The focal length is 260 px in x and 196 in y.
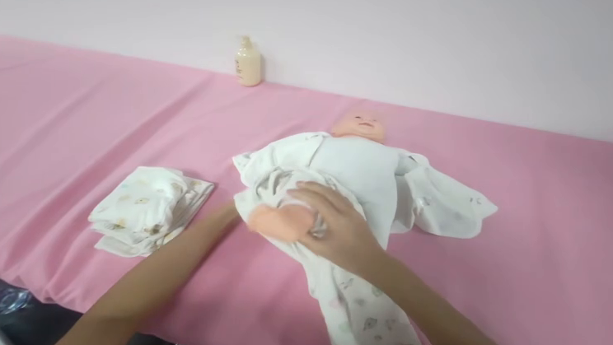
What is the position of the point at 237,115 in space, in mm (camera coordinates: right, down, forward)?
(-176, -189, 622)

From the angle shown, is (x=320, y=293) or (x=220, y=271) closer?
(x=320, y=293)

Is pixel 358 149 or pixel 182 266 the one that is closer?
pixel 182 266

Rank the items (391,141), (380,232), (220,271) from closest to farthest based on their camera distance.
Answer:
(220,271) → (380,232) → (391,141)

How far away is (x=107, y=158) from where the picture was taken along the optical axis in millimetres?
473

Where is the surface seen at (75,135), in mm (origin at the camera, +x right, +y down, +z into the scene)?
(-508, -106, 516)

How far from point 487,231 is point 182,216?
52.1 centimetres

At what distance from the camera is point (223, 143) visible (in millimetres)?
549

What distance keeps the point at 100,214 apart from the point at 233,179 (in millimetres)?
216

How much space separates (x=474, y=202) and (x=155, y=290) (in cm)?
52.7

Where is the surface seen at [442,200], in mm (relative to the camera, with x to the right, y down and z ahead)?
(237, 65, 478)

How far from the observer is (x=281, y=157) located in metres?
0.489

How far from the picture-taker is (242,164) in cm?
48.7

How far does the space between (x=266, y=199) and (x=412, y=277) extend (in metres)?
0.201

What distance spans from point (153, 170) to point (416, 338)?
1.584 ft

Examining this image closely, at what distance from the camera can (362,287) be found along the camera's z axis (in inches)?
13.06

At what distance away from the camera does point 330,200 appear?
0.941ft

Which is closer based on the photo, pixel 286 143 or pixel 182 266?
pixel 182 266

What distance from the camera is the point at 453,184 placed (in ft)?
1.600

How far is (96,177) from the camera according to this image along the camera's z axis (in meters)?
0.441

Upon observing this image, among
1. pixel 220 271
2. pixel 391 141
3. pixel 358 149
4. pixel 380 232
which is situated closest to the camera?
pixel 220 271

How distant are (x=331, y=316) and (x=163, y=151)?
18.42 inches

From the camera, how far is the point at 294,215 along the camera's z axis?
253 mm
